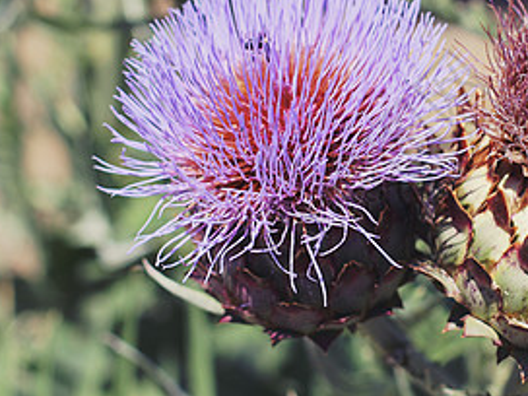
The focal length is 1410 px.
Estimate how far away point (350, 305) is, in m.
0.259
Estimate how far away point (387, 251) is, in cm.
25.9
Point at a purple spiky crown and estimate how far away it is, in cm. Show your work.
Location: (282, 113)
Opposite edges: (111, 191), (441, 32)
Size in pixels = sqrt((441 - 111)**2 + (191 - 32)**2) = 366 px
Real size ~ 6.7 cm
Distance from the camera = focal length * real size / size in pixels = 1410 * 6.7 / 366 = 25.8 cm
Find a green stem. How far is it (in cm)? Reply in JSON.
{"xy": [437, 375], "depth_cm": 27.7}
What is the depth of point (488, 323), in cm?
25.3
